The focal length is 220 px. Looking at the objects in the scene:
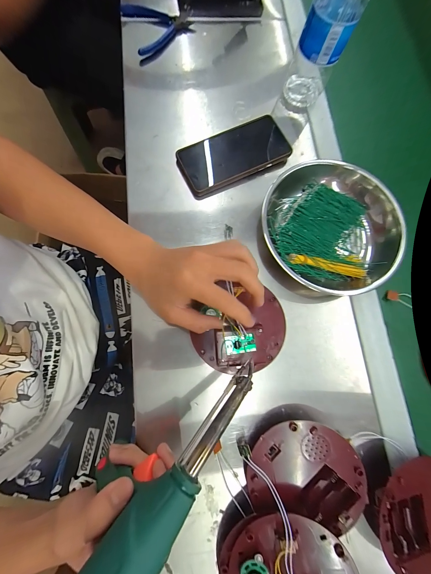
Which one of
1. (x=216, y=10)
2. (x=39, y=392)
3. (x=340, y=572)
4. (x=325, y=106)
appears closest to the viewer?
(x=340, y=572)

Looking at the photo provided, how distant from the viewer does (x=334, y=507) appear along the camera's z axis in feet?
0.80

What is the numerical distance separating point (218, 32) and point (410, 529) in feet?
2.69

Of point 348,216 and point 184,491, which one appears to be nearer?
point 184,491

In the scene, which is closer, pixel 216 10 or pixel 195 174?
pixel 195 174

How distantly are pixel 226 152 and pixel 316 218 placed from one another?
165 mm

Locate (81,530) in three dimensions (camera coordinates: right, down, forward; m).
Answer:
(-0.098, 0.179, 0.164)

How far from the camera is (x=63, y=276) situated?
36.8 centimetres

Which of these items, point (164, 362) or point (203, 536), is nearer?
point (203, 536)

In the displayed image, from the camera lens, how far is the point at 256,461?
24.6 centimetres

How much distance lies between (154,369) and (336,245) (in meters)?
0.50

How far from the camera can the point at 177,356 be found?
1.949ft

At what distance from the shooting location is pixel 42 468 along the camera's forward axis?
351mm

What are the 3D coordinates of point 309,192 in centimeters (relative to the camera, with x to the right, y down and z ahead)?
(13.4, -13.6, 31.9)

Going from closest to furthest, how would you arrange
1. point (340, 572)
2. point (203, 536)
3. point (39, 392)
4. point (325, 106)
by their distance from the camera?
point (340, 572) → point (203, 536) → point (39, 392) → point (325, 106)

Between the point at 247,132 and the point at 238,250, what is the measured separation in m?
0.23

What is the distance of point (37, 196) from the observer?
0.27 m

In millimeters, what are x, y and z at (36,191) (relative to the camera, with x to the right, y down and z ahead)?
(-215, -114, 268)

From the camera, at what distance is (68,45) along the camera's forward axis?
0.62 meters

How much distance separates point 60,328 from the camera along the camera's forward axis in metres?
0.34

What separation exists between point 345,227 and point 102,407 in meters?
0.49

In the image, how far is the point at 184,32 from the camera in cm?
39.5

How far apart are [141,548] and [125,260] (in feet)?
0.77
